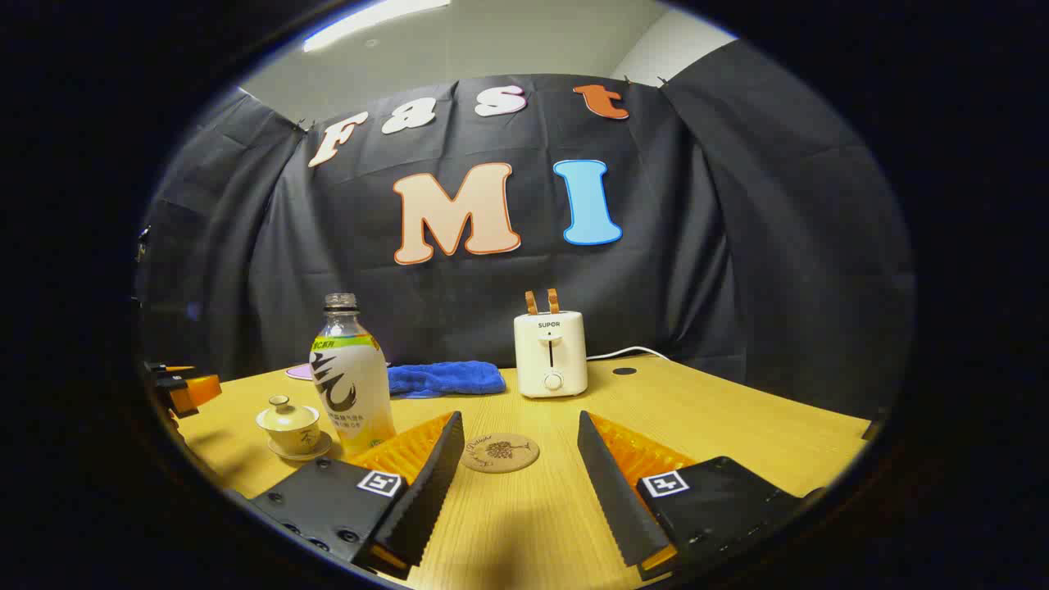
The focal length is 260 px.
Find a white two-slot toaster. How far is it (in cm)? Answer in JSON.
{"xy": [551, 352], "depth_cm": 46.1}
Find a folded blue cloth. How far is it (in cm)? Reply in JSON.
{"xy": [445, 380], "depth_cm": 51.1}
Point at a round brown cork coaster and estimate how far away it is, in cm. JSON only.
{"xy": [498, 452], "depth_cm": 26.7}
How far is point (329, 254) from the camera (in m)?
0.76
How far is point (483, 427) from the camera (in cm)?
35.7
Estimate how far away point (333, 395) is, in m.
0.14
